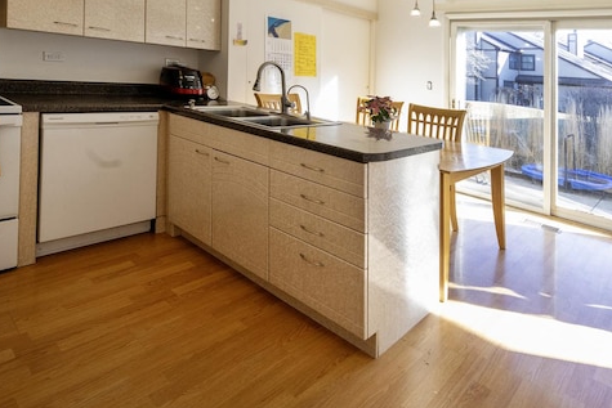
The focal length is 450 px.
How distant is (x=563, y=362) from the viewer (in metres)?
1.83

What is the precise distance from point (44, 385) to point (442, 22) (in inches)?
175

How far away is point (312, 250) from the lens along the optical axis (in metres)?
1.94

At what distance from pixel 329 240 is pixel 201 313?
77 cm

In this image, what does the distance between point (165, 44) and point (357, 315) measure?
2.49 metres

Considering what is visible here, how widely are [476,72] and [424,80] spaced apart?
527 mm

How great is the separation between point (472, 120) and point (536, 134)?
25.8 inches

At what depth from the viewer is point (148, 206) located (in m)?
3.10

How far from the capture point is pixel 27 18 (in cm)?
261

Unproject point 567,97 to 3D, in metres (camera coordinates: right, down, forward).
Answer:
(2.31, -0.95, 3.88)

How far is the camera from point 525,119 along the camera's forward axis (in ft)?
13.7

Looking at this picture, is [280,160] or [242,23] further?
[242,23]

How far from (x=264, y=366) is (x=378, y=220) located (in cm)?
72

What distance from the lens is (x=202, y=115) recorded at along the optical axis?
8.61 feet

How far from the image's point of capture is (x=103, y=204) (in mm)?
2856

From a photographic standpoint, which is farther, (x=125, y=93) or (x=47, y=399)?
(x=125, y=93)

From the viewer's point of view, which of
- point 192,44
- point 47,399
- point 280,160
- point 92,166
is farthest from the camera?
point 192,44

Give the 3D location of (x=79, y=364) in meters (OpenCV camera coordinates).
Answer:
(-0.87, 0.61, 1.75)

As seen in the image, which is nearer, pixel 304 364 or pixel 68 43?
pixel 304 364

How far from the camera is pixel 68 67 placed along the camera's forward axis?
3151mm

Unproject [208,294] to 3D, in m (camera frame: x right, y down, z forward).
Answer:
(-0.51, 0.47, 2.36)

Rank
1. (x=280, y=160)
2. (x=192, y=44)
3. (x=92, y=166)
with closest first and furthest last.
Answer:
(x=280, y=160)
(x=92, y=166)
(x=192, y=44)

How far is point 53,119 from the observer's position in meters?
2.54
